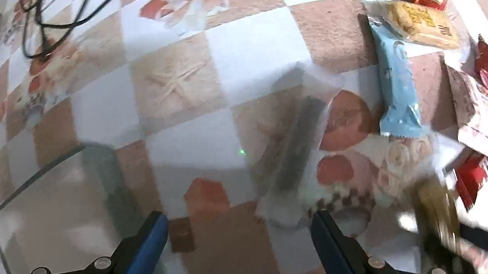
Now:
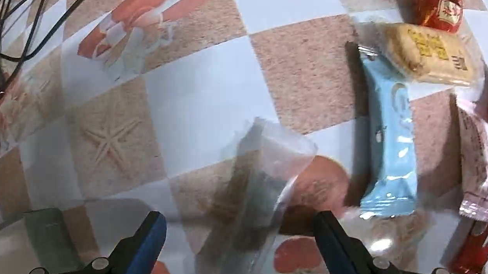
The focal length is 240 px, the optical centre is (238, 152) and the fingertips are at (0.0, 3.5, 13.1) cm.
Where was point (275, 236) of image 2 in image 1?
[317, 151]
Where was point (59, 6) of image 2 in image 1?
out of view
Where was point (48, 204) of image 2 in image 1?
[103, 142]
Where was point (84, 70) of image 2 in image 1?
[147, 29]
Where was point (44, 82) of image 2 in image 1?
[103, 40]
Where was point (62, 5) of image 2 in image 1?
out of view
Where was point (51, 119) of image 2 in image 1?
[112, 69]
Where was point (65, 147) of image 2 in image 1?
[128, 90]
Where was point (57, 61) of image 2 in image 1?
[117, 23]
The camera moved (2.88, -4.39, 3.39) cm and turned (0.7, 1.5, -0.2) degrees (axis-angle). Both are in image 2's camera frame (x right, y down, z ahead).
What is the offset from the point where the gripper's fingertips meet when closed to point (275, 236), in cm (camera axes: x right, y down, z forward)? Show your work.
In image 1: (317, 151)
Lens distortion: small
Corrected for the turn = (317, 151) rotated by (-0.7, -1.5, 0.2) degrees = (310, 154)
Parallax in y = 154 − 236 = -82 px
Pixels from centre = 154 − 152 = 2 px
Depth = (focal length × move down − pixels from centre × move ahead) / parallax = (240 × (-4.39) − 2 × 3.39) / (-82) = (-1053.6 − 6.78) / (-82) = -1060.38 / (-82) = 12.9 cm
Right of the camera ≈ 2.1 cm
Down from the camera ≈ 4.7 cm
From the fingertips = (right, down, depth) − fingertips = (2.1, 4.7, 12.9) − (0.0, 3.5, 13.1) = (2.1, 1.2, -0.2) cm
Between the fingers? maybe
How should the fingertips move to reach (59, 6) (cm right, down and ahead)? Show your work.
In image 1: out of view, so can't triangulate
Estimated depth ≈ 14.4 cm
Right of the camera ≈ -16.8 cm
Down from the camera ≈ -13.7 cm
From the fingertips = (right, down, depth) − fingertips = (-16.8, -13.7, 14.4) − (0.0, 3.5, 13.1) = (-16.8, -17.2, 1.3) cm
Between the fingers? no
